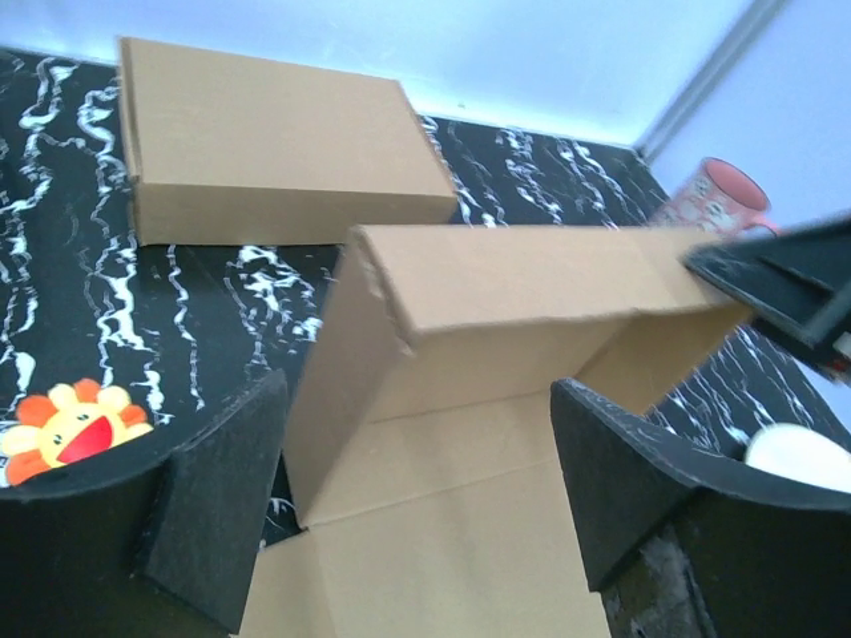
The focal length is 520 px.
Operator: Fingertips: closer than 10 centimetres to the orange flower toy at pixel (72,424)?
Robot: No
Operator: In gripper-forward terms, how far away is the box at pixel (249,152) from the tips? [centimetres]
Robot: 27.8 centimetres or so.
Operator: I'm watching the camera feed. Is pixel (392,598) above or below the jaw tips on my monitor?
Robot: Pixel (392,598) appears below the jaw tips in the photo.
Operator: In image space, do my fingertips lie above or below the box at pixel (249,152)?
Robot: In the picture, the fingertips are below the box at pixel (249,152).
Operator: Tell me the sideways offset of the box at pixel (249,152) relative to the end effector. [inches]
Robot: 5.4 inches to the left, roughly.
